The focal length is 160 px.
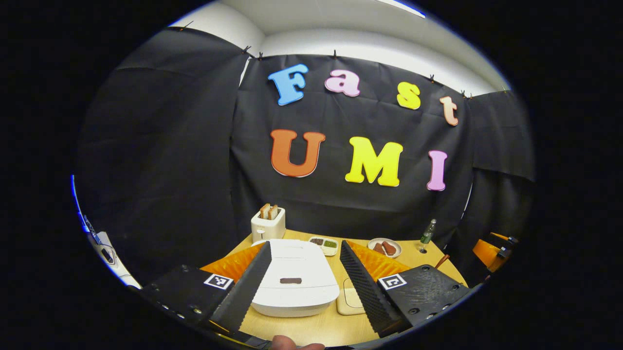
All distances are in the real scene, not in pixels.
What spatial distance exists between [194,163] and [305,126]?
0.633 metres

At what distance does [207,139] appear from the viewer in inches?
25.57

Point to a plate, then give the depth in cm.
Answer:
[384, 247], 61.4 cm

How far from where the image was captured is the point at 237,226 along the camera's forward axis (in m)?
0.928

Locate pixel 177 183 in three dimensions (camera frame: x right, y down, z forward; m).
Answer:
(-0.613, 0.041, 0.521)

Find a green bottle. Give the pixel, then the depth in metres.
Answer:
(428,232), 0.568 metres

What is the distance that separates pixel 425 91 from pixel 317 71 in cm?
76.0

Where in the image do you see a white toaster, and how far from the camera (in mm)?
[268,223], 571 mm

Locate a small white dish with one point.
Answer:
(326, 244)

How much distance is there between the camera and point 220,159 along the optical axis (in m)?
0.752

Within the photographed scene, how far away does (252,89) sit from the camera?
78.4cm

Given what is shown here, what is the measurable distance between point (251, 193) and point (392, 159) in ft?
2.875

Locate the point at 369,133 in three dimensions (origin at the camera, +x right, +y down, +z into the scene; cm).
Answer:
(33.0, -27.1, 80.1)

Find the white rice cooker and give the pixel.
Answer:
(296, 280)

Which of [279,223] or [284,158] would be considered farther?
[284,158]

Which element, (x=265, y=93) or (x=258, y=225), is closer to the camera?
(x=258, y=225)

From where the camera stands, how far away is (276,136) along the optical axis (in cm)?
83.2

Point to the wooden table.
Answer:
[311,328]

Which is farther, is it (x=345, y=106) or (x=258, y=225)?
(x=345, y=106)

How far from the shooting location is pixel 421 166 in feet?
2.583

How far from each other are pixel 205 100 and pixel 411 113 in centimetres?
117.4

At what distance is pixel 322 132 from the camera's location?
82.2cm

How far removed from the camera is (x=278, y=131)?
2.711 feet
